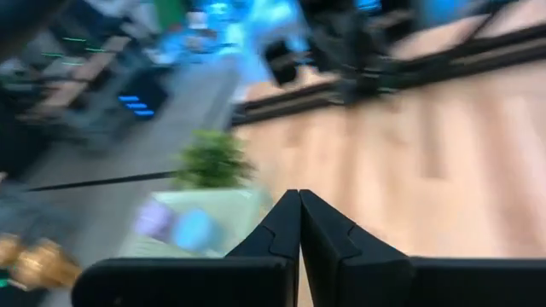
Operator: Is the point at (345, 60) nearer the camera than the point at (121, 39), or is it the reverse?
Robot: The point at (345, 60)
Operator: The point at (457, 232): less than 60 centimeters from camera?
Robot: Yep
Operator: Okay, the point at (299, 119) versus the point at (310, 182): which one's closer to the camera?
Robot: The point at (310, 182)
Operator: I need the actual distance from the point at (21, 136) to the point at (299, 119), not the on-screen one. Round it.
Robot: 474 centimeters
Operator: Between the point at (310, 182) and the point at (121, 39), what's the distance? Round it.
Robot: 427 centimeters
Operator: How far does the point at (345, 60) sit from the point at (187, 122)? Round it.
Robot: 325 centimeters
